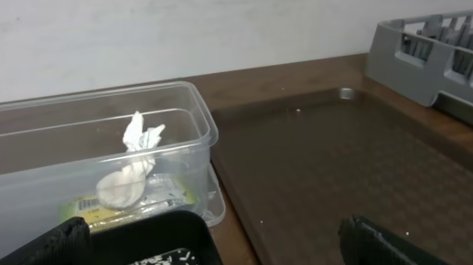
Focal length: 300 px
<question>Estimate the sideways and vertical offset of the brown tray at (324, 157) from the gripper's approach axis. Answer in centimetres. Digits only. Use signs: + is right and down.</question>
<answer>13.9, 12.8</answer>
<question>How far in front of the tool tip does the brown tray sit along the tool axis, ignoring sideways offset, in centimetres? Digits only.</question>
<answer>24.9</answer>
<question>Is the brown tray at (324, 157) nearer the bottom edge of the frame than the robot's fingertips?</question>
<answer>no</answer>
